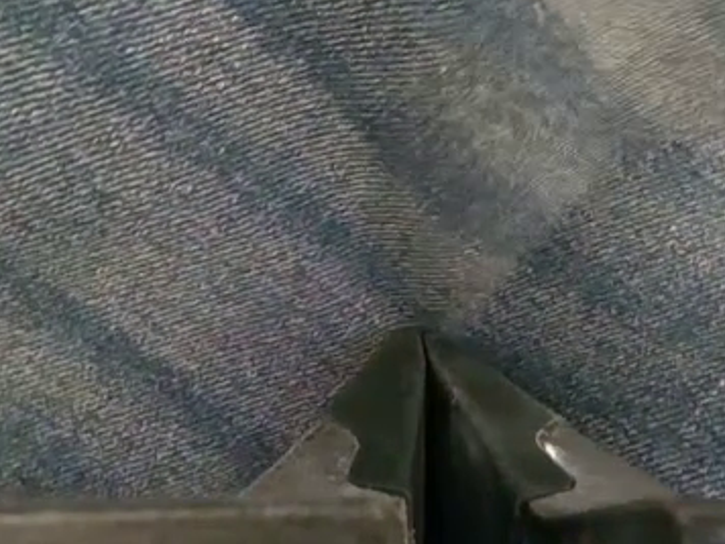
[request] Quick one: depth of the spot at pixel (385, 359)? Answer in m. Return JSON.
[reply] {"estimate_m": 0.094}
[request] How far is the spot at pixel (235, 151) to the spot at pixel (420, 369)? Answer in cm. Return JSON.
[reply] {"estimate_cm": 4.2}
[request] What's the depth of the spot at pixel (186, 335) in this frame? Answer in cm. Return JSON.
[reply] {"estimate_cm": 10.0}
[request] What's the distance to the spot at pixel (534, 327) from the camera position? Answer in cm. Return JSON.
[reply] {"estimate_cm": 10.4}
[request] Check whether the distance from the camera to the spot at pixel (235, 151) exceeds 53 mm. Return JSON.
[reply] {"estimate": true}
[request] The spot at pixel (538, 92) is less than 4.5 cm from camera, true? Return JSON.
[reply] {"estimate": false}
